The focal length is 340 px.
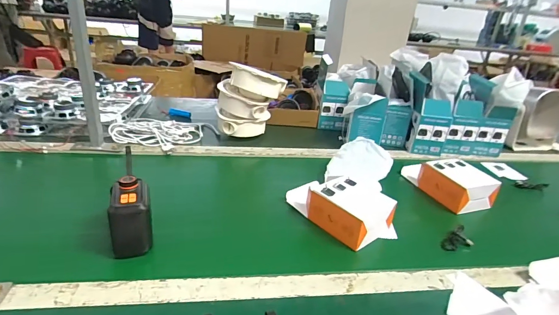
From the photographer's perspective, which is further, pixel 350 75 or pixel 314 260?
pixel 350 75

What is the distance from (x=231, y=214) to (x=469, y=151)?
70.5 cm

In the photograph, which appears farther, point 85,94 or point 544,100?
point 544,100

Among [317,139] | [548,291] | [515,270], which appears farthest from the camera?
[317,139]

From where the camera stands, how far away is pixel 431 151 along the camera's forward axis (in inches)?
37.28

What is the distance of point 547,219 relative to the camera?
790 mm

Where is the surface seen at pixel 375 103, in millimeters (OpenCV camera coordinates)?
(242, -136, 853)

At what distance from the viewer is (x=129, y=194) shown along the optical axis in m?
0.486

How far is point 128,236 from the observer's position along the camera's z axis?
1.548 ft

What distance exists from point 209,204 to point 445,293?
0.560m

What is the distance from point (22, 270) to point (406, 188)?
1.072m

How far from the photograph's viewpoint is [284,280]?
47.5 cm

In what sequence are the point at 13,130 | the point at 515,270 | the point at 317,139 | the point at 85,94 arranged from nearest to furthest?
1. the point at 515,270
2. the point at 85,94
3. the point at 13,130
4. the point at 317,139

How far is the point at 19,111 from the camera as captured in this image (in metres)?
0.831

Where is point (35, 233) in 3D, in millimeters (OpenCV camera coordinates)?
(-696, 216, 962)

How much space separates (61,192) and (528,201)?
1.249m

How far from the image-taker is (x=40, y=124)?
33.56 inches

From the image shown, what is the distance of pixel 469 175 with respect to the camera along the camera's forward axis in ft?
2.390

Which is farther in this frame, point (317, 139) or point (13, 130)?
point (317, 139)

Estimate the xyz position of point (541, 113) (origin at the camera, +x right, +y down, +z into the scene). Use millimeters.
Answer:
(856, -145, 1105)

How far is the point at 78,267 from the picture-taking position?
103.3cm

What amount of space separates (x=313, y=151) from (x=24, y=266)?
878mm

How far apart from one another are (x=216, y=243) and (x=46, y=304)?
1.301ft
